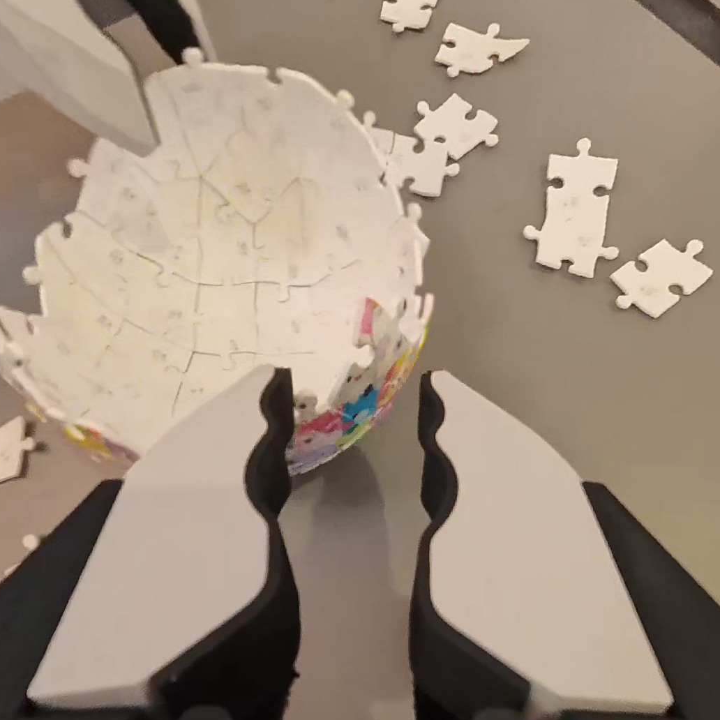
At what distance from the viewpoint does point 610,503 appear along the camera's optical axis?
0.286ft

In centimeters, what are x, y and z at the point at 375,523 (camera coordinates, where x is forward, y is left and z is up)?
(20.6, -0.6, -6.2)

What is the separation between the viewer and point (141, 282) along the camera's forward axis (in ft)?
0.631

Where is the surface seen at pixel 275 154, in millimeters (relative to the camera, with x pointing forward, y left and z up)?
(191, 27, 65)

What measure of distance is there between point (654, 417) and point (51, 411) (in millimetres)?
201

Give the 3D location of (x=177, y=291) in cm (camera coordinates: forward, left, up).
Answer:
(19.7, 6.3, 2.2)

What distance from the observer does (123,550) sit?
0.076 meters

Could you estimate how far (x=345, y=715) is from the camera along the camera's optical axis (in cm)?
18.0

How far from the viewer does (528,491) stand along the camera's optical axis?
0.292ft

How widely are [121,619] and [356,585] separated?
0.470ft

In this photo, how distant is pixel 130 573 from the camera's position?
0.238ft

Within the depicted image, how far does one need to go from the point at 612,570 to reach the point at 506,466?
0.025 metres

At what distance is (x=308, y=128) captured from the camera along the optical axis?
0.185m

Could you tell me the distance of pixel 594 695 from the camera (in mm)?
59

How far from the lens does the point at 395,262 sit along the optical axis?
0.174m
